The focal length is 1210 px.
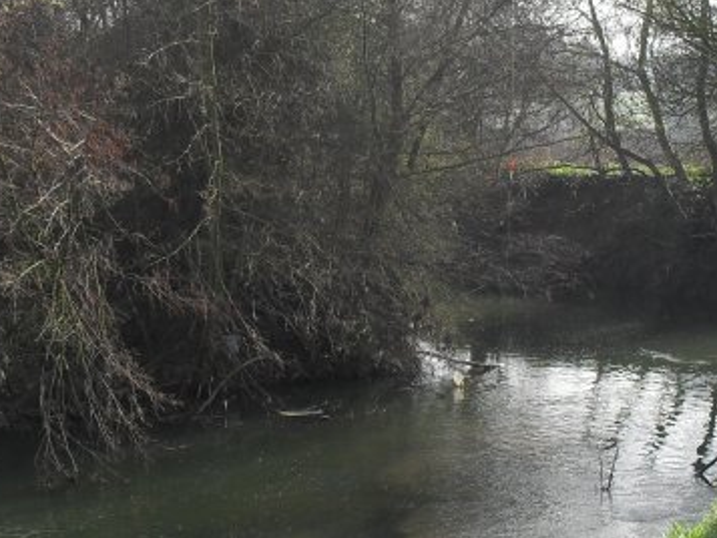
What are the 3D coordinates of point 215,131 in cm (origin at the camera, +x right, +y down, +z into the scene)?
(-179, -174, 1611)

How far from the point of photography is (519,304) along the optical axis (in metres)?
27.5

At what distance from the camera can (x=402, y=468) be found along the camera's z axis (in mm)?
13706

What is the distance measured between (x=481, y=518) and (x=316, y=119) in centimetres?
756

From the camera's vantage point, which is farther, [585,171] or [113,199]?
[585,171]

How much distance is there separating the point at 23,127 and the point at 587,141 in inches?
718

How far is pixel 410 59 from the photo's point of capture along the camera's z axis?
18.3 metres

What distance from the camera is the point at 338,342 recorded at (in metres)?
17.7

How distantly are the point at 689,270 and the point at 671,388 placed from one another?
9.86 meters

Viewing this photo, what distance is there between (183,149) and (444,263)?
4.99m

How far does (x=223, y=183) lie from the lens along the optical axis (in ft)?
53.7

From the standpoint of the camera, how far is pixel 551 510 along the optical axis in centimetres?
1161

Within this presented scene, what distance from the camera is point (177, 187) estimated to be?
54.6ft

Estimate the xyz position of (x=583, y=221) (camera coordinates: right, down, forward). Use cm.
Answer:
(557, -119, 2986)

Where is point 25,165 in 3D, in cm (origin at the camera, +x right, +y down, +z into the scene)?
(-361, -111, 1404)

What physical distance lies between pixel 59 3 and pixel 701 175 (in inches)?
696

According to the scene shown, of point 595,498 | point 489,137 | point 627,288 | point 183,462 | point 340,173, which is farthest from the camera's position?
point 627,288

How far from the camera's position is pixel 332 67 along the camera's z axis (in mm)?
17503

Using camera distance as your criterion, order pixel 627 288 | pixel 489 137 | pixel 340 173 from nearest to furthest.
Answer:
pixel 340 173 < pixel 489 137 < pixel 627 288

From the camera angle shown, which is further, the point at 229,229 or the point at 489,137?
the point at 489,137

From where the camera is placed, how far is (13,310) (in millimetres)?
13727

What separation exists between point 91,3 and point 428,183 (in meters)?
5.57

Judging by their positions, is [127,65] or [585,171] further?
[585,171]
